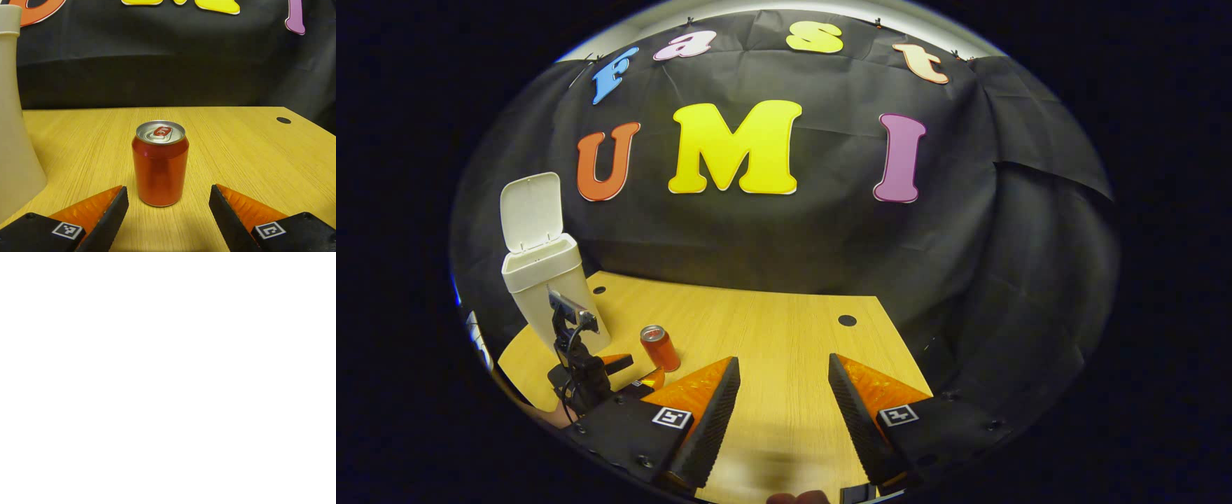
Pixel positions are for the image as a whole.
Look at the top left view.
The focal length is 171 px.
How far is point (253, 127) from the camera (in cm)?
42.3
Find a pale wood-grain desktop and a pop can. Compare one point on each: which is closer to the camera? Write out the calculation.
Pale wood-grain desktop: pixel (260, 159), depth ≈ 29.5 cm
Pop can: pixel (160, 170), depth ≈ 16.3 cm
Comparison: 16.3 < 29.5
Closer: pop can
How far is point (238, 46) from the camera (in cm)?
44.0
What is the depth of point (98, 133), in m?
0.365
